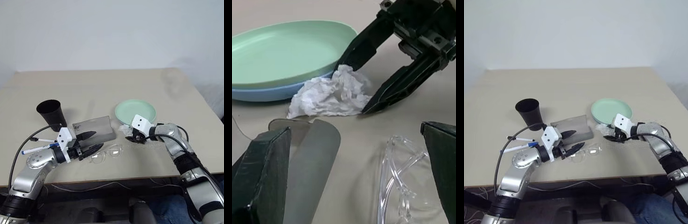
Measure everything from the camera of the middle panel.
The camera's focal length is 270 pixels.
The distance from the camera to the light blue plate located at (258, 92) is 10.2 inches.
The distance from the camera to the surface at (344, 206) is 6.7 inches.
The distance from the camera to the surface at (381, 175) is 7.5 inches.
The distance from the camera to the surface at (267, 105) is 10.6 inches.
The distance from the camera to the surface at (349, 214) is 6.6 inches.
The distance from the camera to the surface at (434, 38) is 8.6 inches.
